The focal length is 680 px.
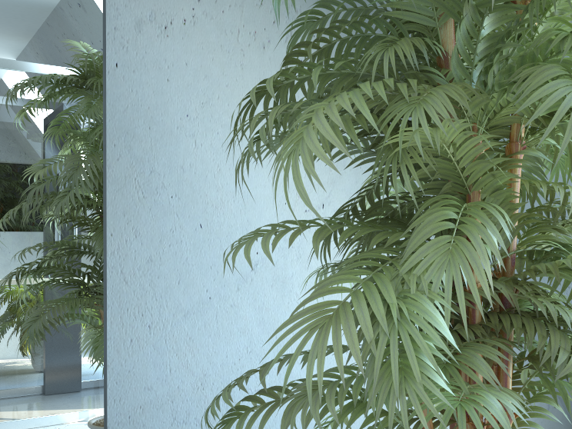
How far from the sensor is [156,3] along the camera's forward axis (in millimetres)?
2090

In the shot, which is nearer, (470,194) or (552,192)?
(470,194)

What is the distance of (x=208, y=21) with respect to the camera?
218 centimetres

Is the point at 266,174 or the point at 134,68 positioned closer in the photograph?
the point at 134,68

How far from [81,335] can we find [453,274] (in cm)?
131

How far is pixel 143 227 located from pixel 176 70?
49 centimetres

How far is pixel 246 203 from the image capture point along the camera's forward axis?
221 centimetres

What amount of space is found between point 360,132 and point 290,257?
3.41ft

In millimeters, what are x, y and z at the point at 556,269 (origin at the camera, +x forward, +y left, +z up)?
(1112, -451, -91)

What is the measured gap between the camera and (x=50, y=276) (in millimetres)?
1907

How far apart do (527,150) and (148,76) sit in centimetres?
123

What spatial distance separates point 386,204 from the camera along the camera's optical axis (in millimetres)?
1326

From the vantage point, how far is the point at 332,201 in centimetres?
238

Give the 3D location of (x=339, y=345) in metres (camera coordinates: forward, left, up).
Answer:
(0.86, -0.07, -0.17)

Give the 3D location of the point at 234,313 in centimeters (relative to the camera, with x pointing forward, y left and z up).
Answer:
(216, 16, -31)

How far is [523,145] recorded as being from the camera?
1.22m

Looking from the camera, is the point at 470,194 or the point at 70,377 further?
the point at 70,377

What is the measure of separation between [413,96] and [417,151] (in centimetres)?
10

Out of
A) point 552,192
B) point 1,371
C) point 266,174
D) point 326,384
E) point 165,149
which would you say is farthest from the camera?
point 266,174

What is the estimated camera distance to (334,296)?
7.76 feet

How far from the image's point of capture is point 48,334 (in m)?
1.89

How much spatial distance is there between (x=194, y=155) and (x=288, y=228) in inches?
41.8

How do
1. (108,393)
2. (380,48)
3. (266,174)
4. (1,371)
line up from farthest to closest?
(266,174)
(108,393)
(1,371)
(380,48)
